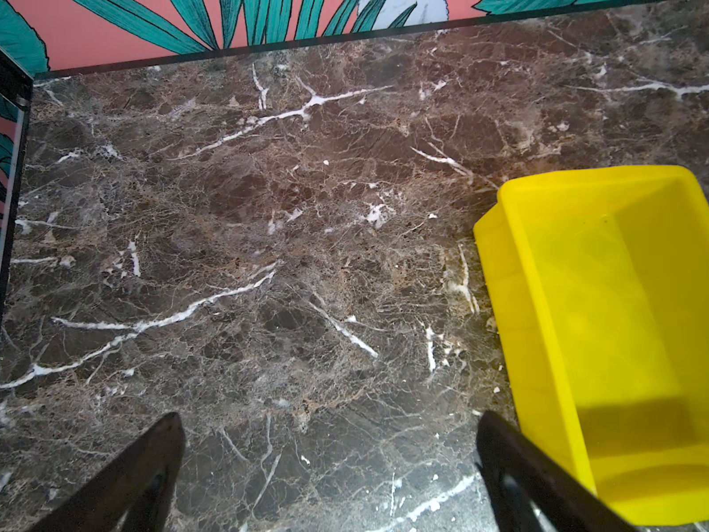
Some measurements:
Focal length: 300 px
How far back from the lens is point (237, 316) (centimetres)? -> It's roughly 29.4 cm from the lens.
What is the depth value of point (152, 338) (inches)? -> 11.1 in or so.
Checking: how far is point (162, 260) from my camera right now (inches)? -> Close to 11.8 in.
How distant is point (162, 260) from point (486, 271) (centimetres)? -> Looks like 33.9 cm.
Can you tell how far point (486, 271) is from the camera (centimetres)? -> It's 32.0 cm away.
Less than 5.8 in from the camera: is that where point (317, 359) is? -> no
